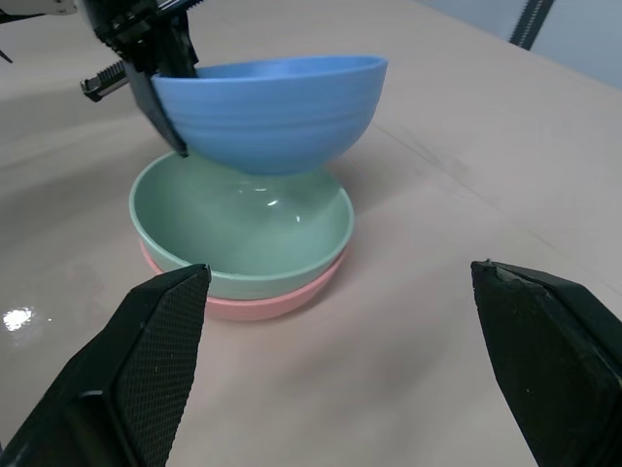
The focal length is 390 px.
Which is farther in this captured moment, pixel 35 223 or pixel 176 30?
pixel 35 223

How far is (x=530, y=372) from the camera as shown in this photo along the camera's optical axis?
0.240 ft

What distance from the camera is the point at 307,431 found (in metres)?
0.22

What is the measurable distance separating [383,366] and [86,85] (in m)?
0.32

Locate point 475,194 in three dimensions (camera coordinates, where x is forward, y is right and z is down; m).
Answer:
(0.378, 0.169, -0.038)

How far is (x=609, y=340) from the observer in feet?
0.20

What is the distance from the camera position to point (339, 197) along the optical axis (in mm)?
270

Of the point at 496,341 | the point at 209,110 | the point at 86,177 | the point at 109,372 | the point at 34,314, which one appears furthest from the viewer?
the point at 86,177

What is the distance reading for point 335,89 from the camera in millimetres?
183

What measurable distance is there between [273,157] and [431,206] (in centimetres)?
20.5

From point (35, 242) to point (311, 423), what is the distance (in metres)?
0.24

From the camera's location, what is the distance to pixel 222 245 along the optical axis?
277 mm

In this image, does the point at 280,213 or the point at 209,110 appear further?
the point at 280,213

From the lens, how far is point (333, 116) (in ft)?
0.63

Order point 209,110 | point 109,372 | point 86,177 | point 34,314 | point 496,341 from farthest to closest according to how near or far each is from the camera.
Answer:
point 86,177
point 34,314
point 209,110
point 496,341
point 109,372

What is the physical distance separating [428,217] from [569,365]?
0.29m

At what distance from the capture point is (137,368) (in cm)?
6.2

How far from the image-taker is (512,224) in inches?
13.97

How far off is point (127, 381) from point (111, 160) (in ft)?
1.14

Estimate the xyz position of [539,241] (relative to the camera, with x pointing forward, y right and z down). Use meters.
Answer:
(0.344, 0.213, 0.008)

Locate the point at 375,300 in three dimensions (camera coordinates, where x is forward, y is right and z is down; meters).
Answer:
(0.279, 0.051, 0.049)

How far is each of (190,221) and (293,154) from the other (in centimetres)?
10.7

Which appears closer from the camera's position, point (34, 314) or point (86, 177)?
point (34, 314)
